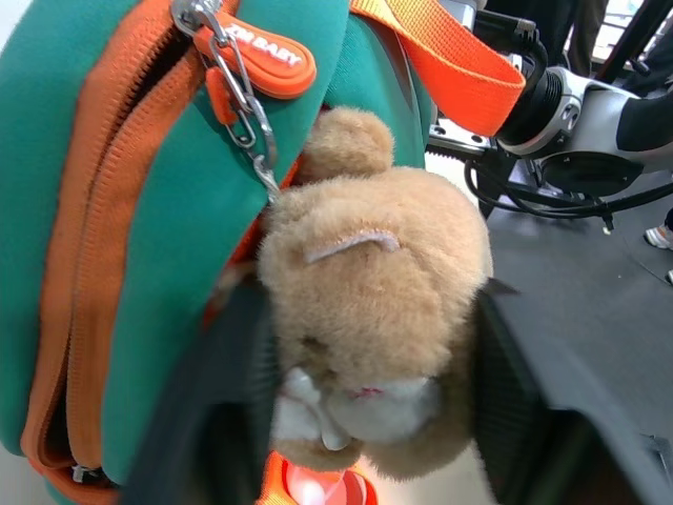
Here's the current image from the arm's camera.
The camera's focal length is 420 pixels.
Question: For the tan plush toy, is its width over 31 mm?
A) No B) Yes
Answer: B

Question: Tell me the distance from the viewpoint to the small metal clip.
A) 137 mm B) 80 mm
Answer: B

Question: Calculate the distance from the tan plush toy to the small metal clip.
A) 83 mm B) 43 mm
Answer: B

Question: What length does the tan plush toy have?
A) 76 mm B) 53 mm C) 36 mm
Answer: A

Question: Depth of the tan plush toy from the viewer?
A) 40 mm B) 74 mm
Answer: B

